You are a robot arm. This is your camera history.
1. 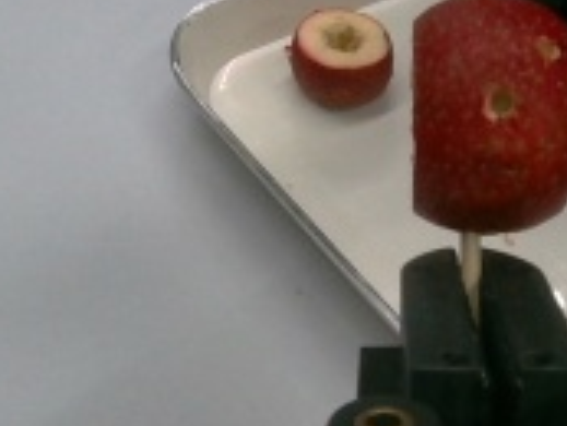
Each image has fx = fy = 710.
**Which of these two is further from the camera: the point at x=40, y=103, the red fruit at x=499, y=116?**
point at x=40, y=103

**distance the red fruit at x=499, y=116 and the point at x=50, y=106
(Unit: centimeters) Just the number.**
16.2

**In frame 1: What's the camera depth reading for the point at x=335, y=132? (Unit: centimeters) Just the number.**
20.6

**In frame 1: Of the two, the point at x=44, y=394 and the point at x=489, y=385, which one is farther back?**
point at x=44, y=394

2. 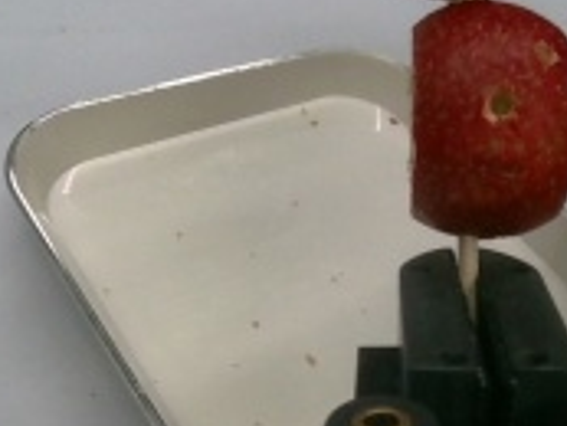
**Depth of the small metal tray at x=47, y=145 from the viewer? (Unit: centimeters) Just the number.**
22.9

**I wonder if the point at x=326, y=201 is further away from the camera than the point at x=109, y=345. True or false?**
True

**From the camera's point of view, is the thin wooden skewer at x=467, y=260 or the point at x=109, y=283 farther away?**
point at x=109, y=283

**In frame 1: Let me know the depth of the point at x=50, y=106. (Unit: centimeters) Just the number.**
21.5

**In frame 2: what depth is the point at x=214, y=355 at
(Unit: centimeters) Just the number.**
19.5

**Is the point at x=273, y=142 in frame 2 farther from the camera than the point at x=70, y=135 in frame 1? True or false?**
True

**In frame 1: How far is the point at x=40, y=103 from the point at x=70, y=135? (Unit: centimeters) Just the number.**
1.6

